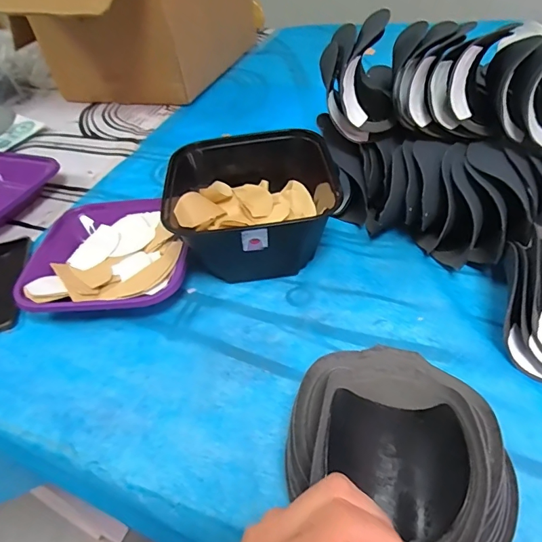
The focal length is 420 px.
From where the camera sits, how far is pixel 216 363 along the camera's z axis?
40.7 centimetres

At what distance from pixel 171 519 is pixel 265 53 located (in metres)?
1.10

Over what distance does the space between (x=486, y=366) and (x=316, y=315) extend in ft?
0.53

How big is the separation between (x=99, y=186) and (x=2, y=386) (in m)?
0.37

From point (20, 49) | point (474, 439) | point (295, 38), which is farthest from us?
point (295, 38)

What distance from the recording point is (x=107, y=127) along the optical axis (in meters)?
0.85

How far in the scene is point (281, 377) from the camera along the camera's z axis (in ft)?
1.30

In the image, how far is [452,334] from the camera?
39.5 cm

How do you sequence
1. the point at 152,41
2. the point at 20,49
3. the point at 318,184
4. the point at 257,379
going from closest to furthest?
the point at 257,379 → the point at 318,184 → the point at 152,41 → the point at 20,49

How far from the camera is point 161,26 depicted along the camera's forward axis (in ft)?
2.62

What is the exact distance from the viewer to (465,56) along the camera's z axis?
16.68 inches

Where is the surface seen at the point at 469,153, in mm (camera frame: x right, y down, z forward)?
(211, -125, 453)

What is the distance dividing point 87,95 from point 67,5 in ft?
0.58

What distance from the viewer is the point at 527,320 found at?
0.36m

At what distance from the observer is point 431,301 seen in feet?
1.42

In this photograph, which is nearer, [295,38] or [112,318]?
[112,318]

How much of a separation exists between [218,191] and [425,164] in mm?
233

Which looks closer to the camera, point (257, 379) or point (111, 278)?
point (257, 379)

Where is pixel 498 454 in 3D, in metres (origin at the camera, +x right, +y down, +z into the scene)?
(0.151, 0.122, 0.282)

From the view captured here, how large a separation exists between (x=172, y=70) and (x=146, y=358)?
65.1 centimetres

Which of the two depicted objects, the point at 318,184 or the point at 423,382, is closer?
the point at 423,382

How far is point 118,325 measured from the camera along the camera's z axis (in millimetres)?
456

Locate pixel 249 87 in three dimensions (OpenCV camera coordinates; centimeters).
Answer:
(-4.7, -40.7, 94.4)
